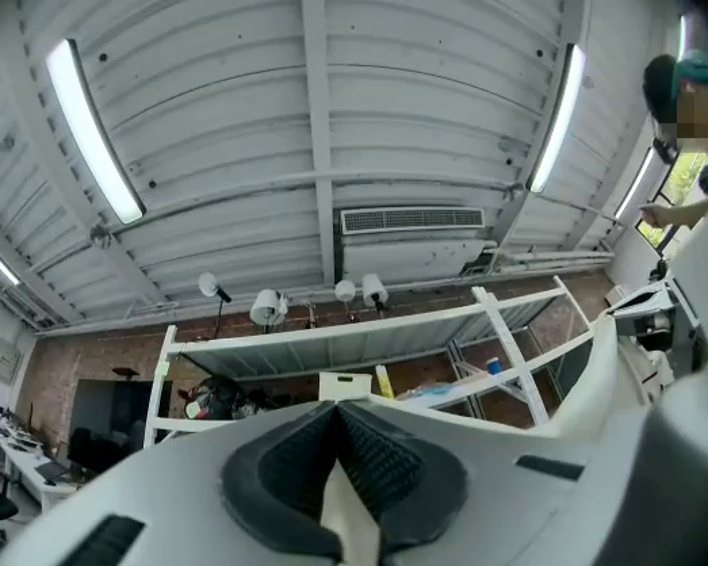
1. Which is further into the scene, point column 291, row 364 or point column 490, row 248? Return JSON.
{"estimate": "point column 490, row 248"}
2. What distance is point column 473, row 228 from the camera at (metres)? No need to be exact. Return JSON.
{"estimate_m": 1.7}
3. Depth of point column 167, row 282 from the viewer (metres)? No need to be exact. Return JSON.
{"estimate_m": 1.7}
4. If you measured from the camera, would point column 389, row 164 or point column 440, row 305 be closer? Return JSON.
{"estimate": "point column 389, row 164"}
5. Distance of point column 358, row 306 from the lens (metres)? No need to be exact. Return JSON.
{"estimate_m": 1.9}
